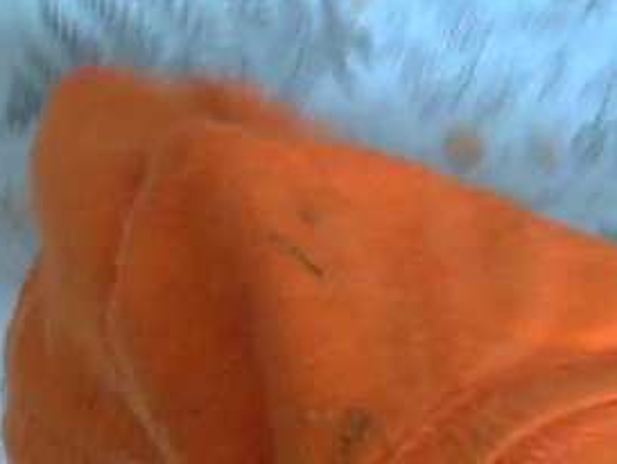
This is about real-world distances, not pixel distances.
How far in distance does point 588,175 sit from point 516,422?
13.07 inches

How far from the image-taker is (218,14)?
34.2 cm

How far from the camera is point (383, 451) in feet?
0.278

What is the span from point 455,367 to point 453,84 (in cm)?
30.1

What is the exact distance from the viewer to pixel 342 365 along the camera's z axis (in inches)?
3.70

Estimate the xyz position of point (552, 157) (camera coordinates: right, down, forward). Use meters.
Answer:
(0.110, -0.033, 0.394)

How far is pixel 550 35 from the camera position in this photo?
42.7 centimetres

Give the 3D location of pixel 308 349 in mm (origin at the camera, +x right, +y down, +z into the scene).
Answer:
(0, 13, 95)

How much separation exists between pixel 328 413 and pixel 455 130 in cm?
29.9

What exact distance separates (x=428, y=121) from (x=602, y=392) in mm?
278

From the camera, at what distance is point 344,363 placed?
0.094 meters

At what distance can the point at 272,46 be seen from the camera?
0.348 meters

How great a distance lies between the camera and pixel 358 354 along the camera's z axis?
0.315 feet

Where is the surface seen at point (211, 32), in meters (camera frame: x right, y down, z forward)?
(-0.037, -0.076, 0.338)

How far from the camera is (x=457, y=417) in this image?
89 mm

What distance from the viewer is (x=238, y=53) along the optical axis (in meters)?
0.339
